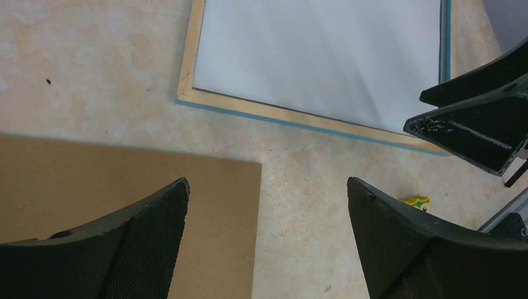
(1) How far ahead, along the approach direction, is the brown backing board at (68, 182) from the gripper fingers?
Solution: 6.5 centimetres
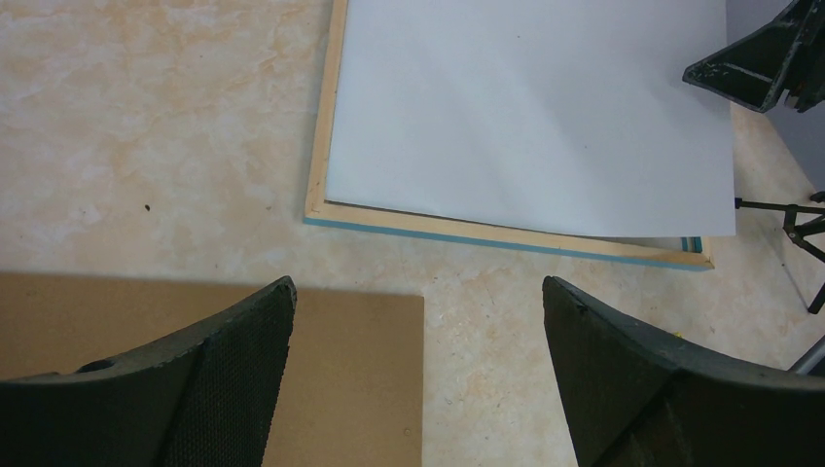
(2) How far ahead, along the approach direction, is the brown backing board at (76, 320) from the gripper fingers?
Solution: 6.5 centimetres
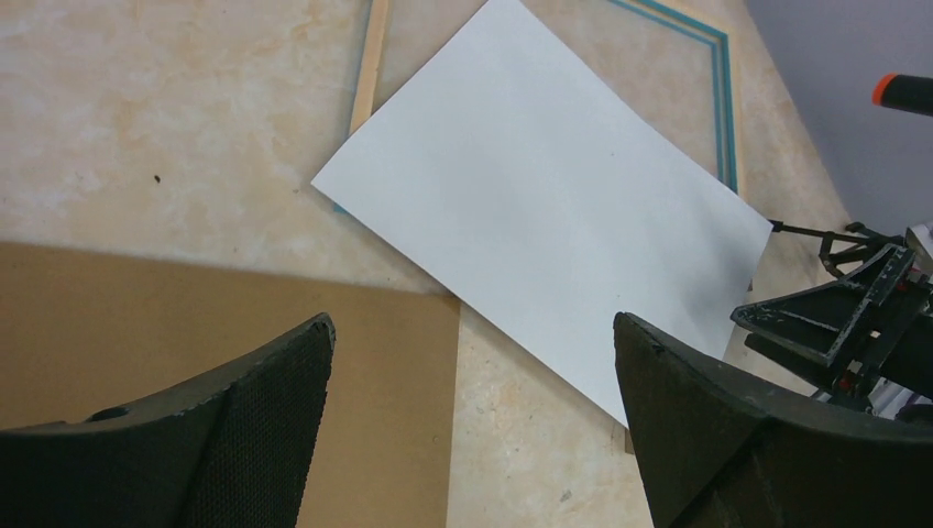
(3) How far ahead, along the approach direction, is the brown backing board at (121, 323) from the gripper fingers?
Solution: 8.7 centimetres
